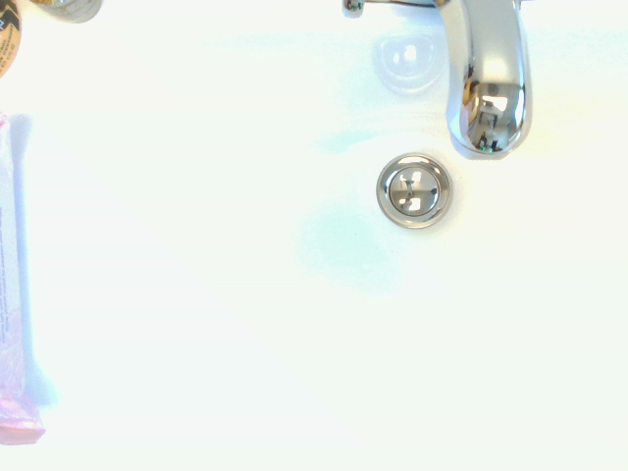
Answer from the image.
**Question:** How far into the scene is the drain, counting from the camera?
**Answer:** approx. 47.8 centimetres

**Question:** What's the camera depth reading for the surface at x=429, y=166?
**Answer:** approx. 48.1 centimetres

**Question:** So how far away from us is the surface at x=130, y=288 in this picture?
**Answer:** approx. 49.1 centimetres

